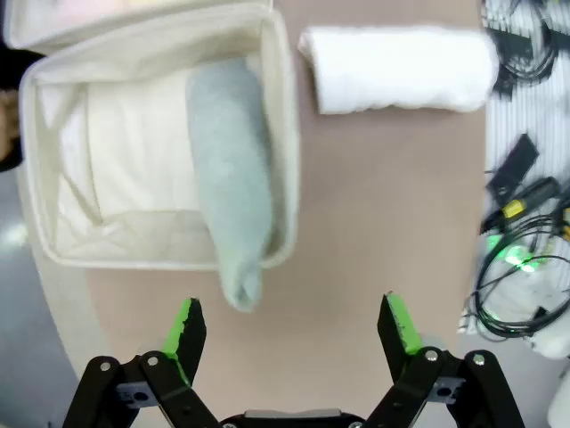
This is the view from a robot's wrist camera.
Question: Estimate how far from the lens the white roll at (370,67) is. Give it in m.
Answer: about 0.286 meters

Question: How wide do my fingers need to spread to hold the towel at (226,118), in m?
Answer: about 0.060 meters

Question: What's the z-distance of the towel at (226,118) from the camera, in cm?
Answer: about 26.8 centimeters

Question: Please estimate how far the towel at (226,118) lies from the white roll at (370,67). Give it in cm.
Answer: about 14.9 centimeters

